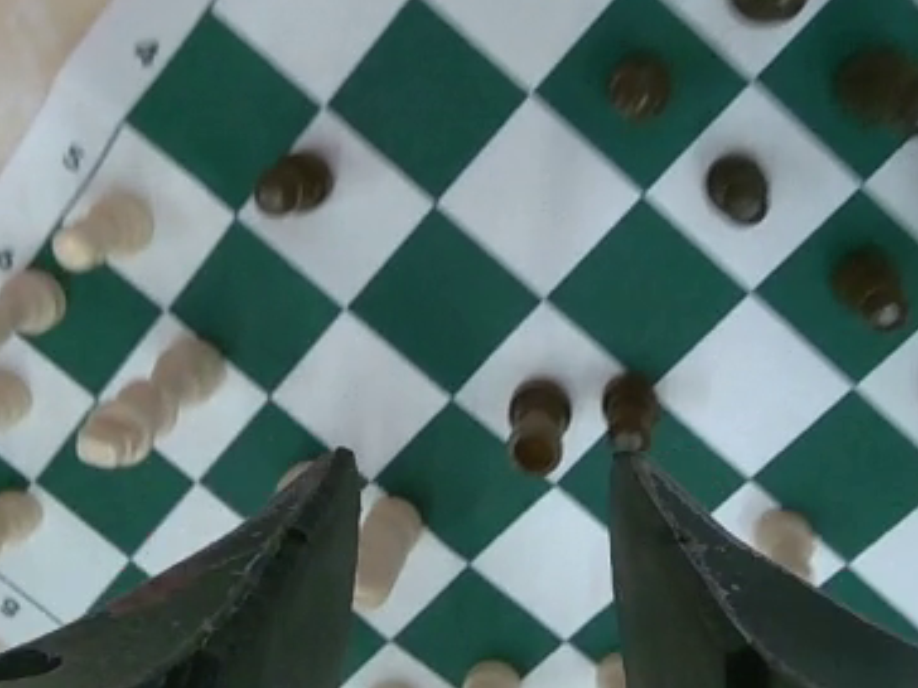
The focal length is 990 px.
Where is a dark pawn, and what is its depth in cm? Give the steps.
Position in the image: (888, 89)
Endpoints: (880, 123), (912, 60)
Apparent size = √((912 - 880)² + (123 - 60)²) = 71 px
True size ≈ 1.3 cm
Depth = focal length × true size / apparent size = 990 × 1.3 / 71 = 18.1 cm
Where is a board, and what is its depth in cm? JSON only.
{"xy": [505, 235], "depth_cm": 25.3}
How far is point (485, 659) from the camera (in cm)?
29.5
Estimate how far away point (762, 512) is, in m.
0.27
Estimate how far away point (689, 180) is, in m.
0.24
